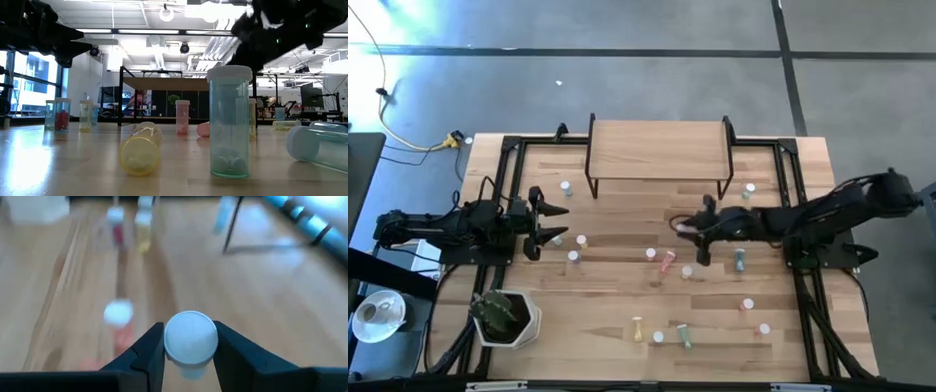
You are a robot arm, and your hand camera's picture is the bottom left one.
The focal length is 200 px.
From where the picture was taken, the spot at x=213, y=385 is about 20.9 centimetres away.
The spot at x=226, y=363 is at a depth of 7.9 centimetres.
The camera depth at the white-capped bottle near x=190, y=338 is 8.9 centimetres.
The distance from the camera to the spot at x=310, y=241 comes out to 43.6 centimetres.
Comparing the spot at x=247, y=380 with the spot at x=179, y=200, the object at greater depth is the spot at x=179, y=200.
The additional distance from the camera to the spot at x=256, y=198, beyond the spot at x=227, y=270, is 24.5 centimetres.
